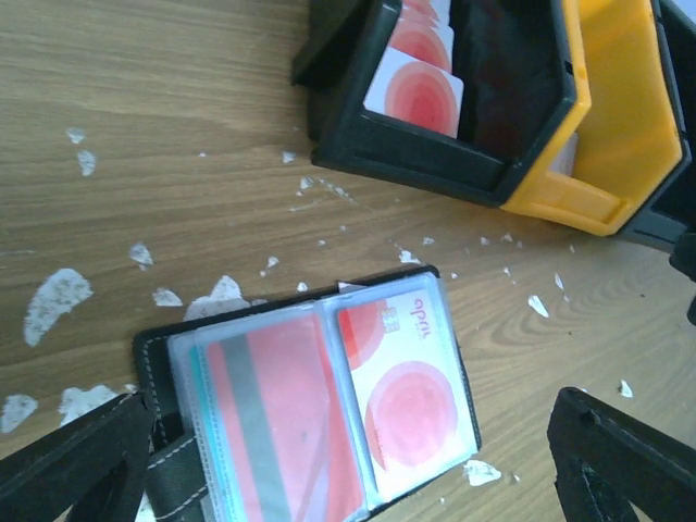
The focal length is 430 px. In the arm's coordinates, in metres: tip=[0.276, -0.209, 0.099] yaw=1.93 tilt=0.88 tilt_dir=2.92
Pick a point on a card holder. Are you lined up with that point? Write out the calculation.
Card holder: at (175, 481)
Spot straight below the gripper: (240, 403)
Error right in the image ≈ -0.021 m
Error up in the image ≈ -0.024 m
Image right, in the arm's axes = (cos(yaw), sin(yaw)) = (cos(1.93), sin(1.93)) = (-0.352, 0.936)
Image up, in the arm's axes = (-sin(yaw), cos(yaw)) = (-0.936, -0.352)
Move = error right × image right + error up × image up = -0.021 × (-0.352, 0.936) + (-0.024) × (-0.936, -0.352) = (0.030, -0.011) m
Target = tip + move = (0.276, -0.209) + (0.030, -0.011) = (0.306, -0.220) m
Length of the move = √(0.030² + (-0.011)²) = 0.032 m
Lined up (within 0.02 m)? 0.032 ≥ 0.02, so no
